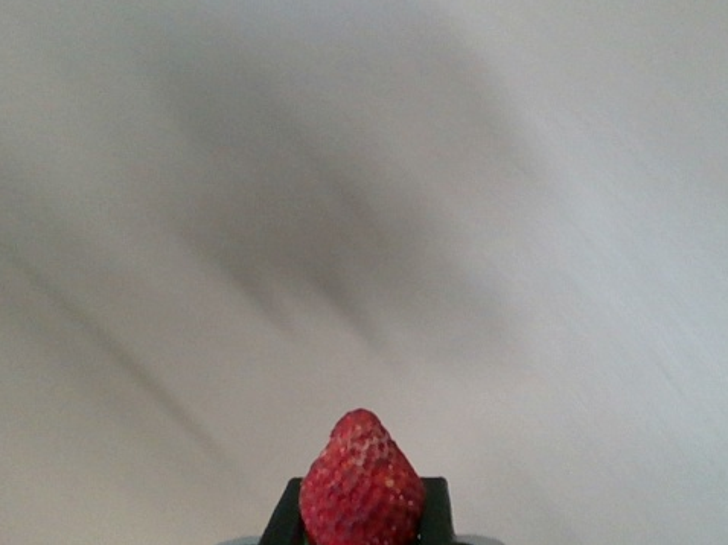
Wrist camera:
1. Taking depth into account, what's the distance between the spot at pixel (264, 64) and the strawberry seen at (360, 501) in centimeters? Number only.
18
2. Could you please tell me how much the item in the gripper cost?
Sorry, the photo can't show that.
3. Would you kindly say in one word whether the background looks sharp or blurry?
Blurry
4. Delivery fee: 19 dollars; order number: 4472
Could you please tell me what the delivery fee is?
The delivery fee is 19 dollars.
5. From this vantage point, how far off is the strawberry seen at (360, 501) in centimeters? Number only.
14
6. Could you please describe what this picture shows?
A red strawberry is at the bottom edge between dark gripper fingers, in front of a blurry, pale grey surface with soft shadows.
